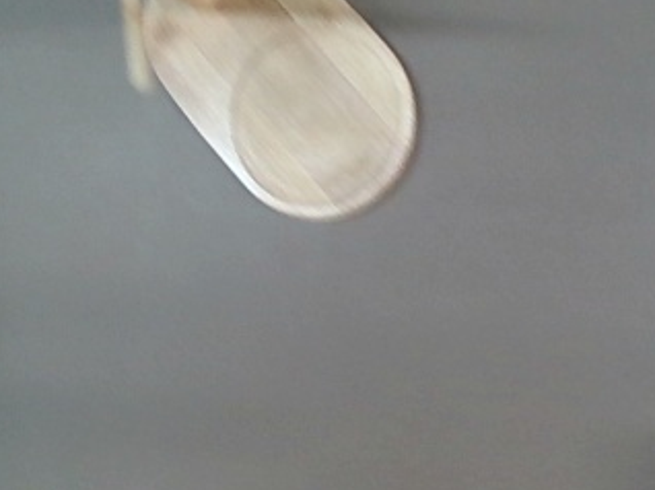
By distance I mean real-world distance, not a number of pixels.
Please estimate how far pixel (x=501, y=482) lies from pixel (x=600, y=194). Don't use digits. twenty-one centimetres
Please estimate how far pixel (x=231, y=464) lies from pixel (x=415, y=439). Don't use digits. fourteen centimetres
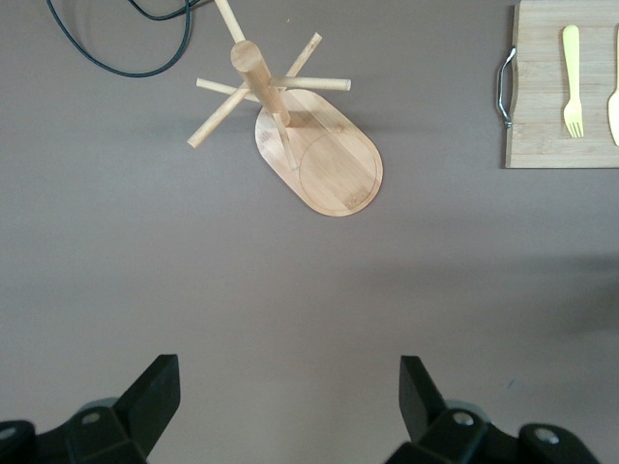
Please estimate how far pixel (x=537, y=142) lies from pixel (x=516, y=291). Don't use digits. twenty-four centimetres
Please estimate how far pixel (x=152, y=135) lies from pixel (x=159, y=41). Don't use digits. fourteen centimetres
